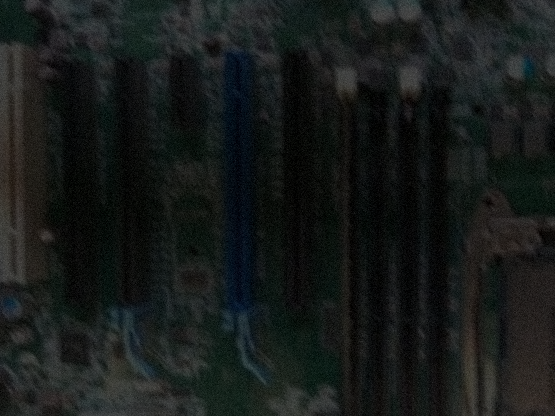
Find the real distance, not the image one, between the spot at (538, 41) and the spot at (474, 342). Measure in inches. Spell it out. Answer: Four inches.
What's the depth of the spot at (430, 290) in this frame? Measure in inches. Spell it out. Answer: Seven inches.
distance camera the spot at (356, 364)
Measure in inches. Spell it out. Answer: Seven inches.
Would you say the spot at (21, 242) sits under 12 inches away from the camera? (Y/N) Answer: Y.
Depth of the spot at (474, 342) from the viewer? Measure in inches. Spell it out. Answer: Seven inches.
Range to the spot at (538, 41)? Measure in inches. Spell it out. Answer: Seven inches.
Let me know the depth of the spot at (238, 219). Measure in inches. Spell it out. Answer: Eight inches.
